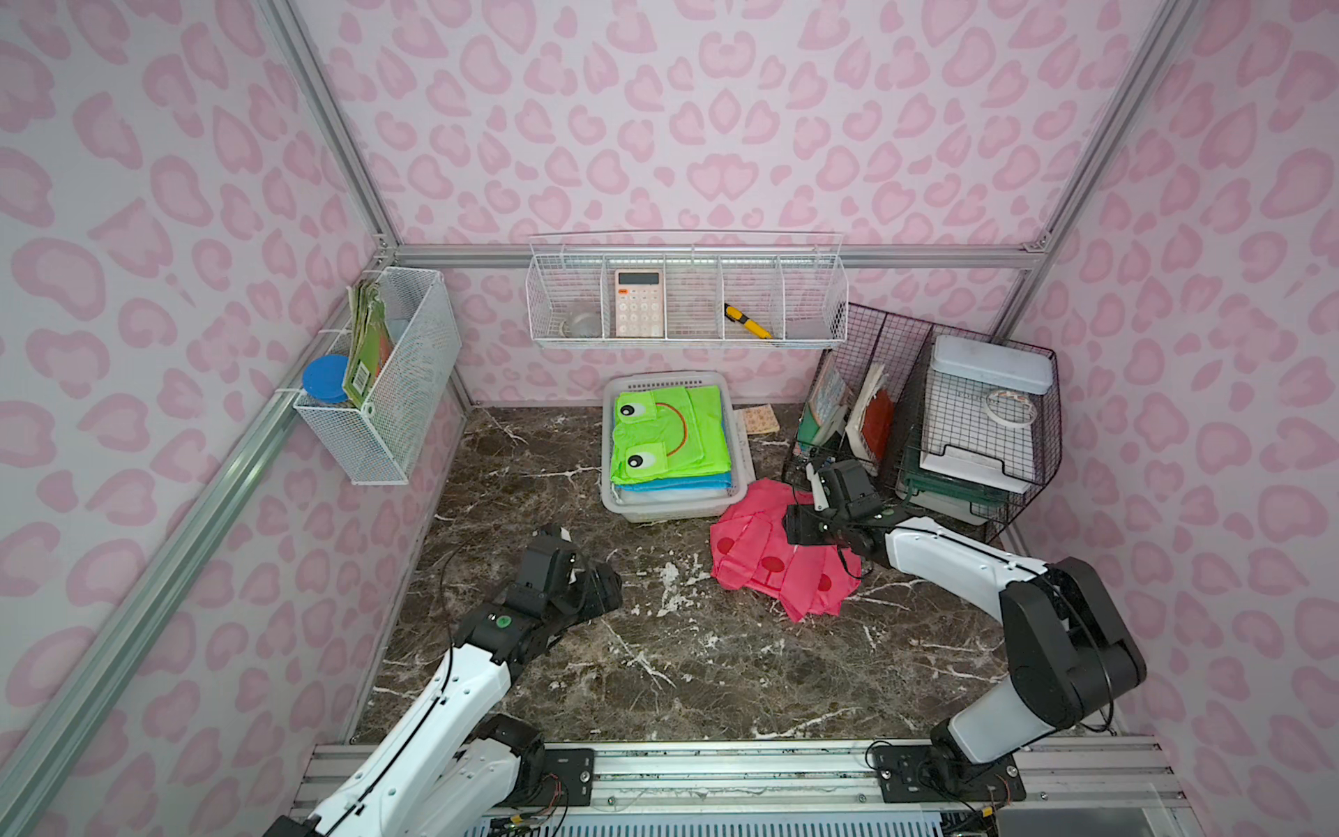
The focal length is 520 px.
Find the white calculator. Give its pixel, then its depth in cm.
(639, 308), 95.9 cm
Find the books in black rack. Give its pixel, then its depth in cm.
(870, 429), 107.6 cm
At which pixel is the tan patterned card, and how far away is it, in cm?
(758, 420), 119.1 cm
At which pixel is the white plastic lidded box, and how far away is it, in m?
(972, 423), 0.907 m
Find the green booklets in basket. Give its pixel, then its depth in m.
(372, 338), 0.743 m
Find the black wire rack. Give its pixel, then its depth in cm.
(971, 420), 91.4 cm
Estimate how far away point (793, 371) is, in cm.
120.7
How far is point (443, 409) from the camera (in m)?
1.196
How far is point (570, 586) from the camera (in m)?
0.730
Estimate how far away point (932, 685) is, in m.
0.833
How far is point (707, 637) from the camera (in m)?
0.883
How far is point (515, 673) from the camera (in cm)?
55.4
